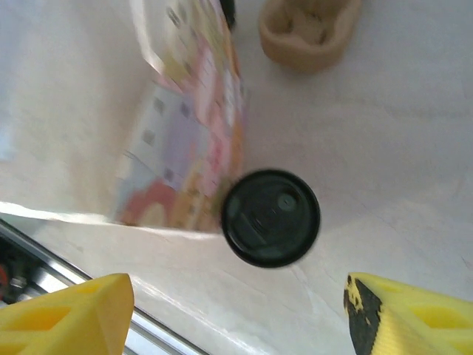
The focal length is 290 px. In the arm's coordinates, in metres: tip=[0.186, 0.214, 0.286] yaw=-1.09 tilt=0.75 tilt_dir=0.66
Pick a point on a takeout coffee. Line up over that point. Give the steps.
Takeout coffee: pixel (271, 217)
Spot straight below the gripper: (269, 271)
Offset right in the picture ≈ 0.005 m
Offset up in the picture ≈ 0.044 m
Picture right, in the arm's axes = (cos(yaw), sin(yaw)) = (cos(-1.09), sin(-1.09)) = (0.462, -0.887)
Picture up, in the arm's axes = (-sin(yaw), cos(yaw)) = (0.887, 0.462)
Move = offset right × picture right + offset up × picture up = 0.005 × (0.462, -0.887) + 0.044 × (0.887, 0.462) = (0.041, 0.016) m
New position = tip + move = (0.186, 0.214) + (0.041, 0.016) = (0.227, 0.230) m
Length of the move = √(0.041² + 0.016²) = 0.044 m
Already lined up (within 0.02 m)? 0.044 ≥ 0.02, so no
